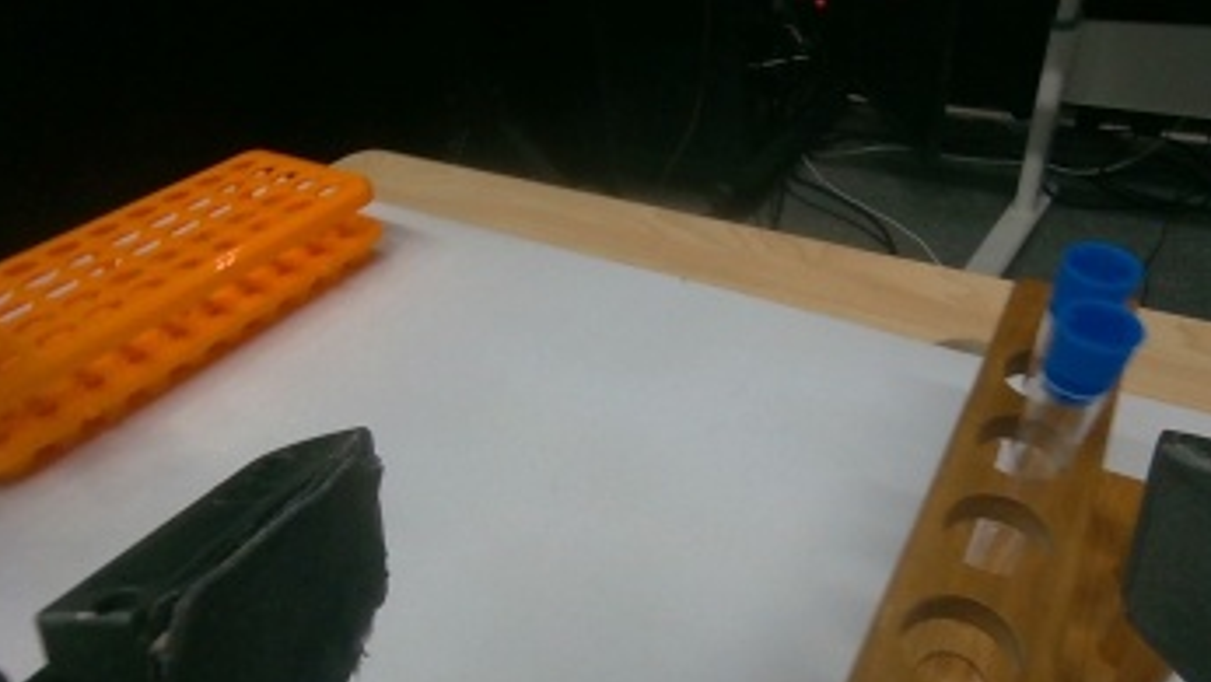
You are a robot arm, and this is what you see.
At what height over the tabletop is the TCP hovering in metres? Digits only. 0.142
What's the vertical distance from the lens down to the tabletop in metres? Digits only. 0.222
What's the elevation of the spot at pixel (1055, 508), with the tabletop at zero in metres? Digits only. 0.085
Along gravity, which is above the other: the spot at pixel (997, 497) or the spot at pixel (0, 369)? spot at pixel (997, 497)
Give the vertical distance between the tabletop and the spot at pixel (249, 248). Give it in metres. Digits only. 0.046
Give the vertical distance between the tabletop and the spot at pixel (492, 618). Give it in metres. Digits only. 0.000
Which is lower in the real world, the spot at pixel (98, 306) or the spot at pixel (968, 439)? spot at pixel (98, 306)
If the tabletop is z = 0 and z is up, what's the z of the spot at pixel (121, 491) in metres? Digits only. 0.000
